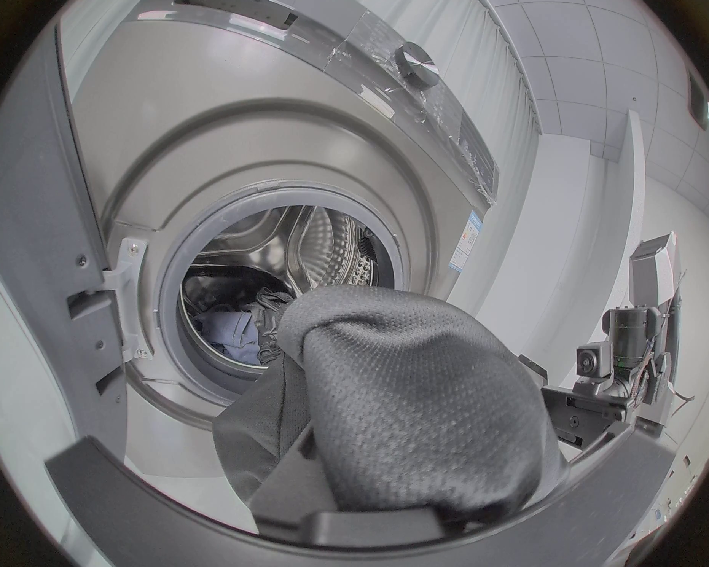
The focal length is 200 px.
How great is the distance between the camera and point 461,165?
244mm

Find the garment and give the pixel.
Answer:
[417, 400]

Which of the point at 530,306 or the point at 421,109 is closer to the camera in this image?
the point at 421,109

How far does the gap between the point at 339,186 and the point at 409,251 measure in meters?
0.144

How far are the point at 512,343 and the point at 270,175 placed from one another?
8.909ft

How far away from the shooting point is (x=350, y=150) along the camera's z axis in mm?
175

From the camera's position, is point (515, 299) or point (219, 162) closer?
point (219, 162)

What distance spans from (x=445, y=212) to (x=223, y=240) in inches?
17.37

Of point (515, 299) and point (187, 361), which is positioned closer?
point (187, 361)

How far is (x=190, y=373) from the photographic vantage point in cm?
18.5

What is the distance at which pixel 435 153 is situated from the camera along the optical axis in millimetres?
215

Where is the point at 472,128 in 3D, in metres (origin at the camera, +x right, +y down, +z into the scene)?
(0.188, -0.248, 0.234)

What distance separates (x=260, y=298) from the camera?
41.7 centimetres

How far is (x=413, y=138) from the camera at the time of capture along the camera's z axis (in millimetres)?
191

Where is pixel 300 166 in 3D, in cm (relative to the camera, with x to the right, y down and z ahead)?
(-5.0, -10.7, 16.2)

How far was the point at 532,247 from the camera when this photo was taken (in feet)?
5.877

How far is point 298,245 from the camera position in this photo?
0.478 meters

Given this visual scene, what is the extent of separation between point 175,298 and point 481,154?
0.466 m
